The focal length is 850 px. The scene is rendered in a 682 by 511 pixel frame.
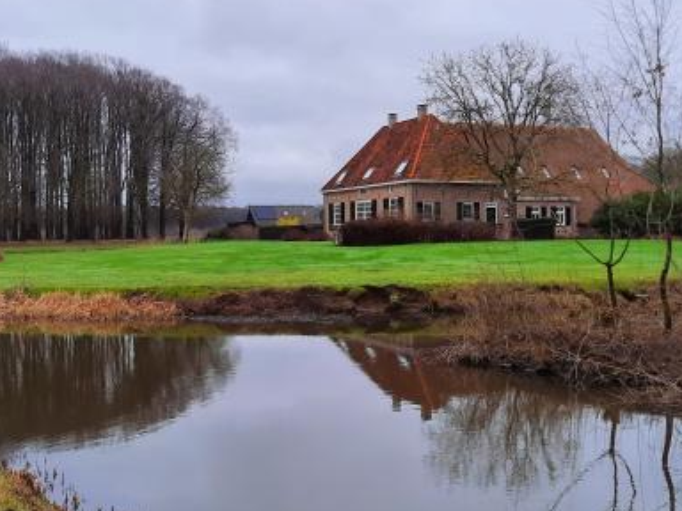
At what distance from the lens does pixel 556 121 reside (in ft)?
122

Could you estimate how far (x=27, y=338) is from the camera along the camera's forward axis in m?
17.9

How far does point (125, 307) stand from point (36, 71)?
41835 millimetres

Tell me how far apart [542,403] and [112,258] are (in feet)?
82.5

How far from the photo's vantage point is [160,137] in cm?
6073

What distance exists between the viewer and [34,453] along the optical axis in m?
8.83

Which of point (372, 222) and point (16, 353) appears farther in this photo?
point (372, 222)

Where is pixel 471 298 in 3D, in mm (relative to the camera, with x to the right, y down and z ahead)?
(2194, 728, 14357)

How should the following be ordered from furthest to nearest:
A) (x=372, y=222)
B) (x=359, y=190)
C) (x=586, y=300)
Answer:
(x=359, y=190) → (x=372, y=222) → (x=586, y=300)

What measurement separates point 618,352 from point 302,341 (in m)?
7.21

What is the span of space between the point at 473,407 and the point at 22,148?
5224 centimetres

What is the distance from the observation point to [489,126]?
38.9 m

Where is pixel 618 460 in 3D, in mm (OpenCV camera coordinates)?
(2715, 2002, 8367)

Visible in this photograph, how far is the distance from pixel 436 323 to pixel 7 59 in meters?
48.8

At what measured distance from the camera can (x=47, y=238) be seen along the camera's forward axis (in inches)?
2240

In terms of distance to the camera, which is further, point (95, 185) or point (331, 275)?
point (95, 185)

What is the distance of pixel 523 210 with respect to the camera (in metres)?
46.4

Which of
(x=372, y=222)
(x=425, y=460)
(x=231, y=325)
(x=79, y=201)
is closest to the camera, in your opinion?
(x=425, y=460)

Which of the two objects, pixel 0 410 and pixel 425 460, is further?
pixel 0 410

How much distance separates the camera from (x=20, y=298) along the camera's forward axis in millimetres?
22135

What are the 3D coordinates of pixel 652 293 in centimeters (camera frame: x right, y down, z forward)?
(592, 72, 1622)

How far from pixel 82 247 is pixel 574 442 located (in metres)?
44.4

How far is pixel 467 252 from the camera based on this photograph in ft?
92.4
